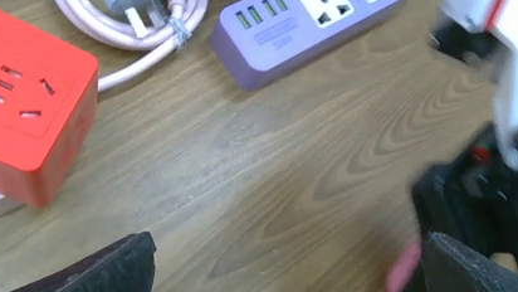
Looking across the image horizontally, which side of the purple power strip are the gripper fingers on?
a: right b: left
a
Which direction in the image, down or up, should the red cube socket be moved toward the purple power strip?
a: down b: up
b
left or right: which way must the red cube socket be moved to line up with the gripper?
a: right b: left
a
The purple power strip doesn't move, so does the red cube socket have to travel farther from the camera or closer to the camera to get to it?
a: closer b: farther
b
